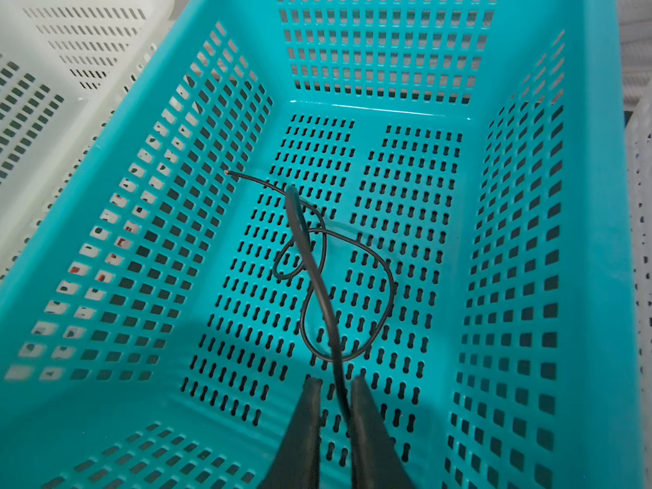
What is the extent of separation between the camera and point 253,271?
23.1 centimetres

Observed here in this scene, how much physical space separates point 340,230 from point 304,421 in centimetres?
16.5

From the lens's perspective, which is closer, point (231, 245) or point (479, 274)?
point (479, 274)

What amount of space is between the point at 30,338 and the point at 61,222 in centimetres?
5.7

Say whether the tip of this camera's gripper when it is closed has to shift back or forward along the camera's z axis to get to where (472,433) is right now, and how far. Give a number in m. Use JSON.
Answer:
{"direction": "forward", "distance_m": 0.040}

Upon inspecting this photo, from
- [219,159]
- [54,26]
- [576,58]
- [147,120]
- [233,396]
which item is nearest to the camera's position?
[576,58]

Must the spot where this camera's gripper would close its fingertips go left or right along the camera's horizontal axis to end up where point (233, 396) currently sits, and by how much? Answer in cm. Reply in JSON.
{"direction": "left", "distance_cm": 6.8}

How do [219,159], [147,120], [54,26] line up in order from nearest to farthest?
[147,120], [219,159], [54,26]

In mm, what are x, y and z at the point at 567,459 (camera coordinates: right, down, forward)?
(74, 62, 83)

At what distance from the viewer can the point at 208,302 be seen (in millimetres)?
230

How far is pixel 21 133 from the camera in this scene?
12.70 inches

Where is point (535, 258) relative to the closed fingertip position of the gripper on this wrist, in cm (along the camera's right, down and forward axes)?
(9.3, -4.2, 2.6)

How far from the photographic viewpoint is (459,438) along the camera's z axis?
0.146 m

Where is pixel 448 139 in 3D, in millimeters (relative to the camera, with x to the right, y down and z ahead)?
(111, -89, 242)

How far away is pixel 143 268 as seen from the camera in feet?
0.623

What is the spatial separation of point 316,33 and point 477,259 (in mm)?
213

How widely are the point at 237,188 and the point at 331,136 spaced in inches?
3.92

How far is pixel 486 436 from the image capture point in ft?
0.408

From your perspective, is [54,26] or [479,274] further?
[54,26]

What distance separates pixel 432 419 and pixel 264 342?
12.3 centimetres

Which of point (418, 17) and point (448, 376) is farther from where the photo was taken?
point (418, 17)

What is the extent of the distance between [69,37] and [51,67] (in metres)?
0.063

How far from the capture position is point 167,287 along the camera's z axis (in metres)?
0.206

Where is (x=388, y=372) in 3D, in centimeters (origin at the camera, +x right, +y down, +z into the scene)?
(4.2, 8.0, 18.6)

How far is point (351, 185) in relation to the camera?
0.240m

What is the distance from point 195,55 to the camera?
0.658 ft

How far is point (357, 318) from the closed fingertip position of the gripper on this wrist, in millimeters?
108
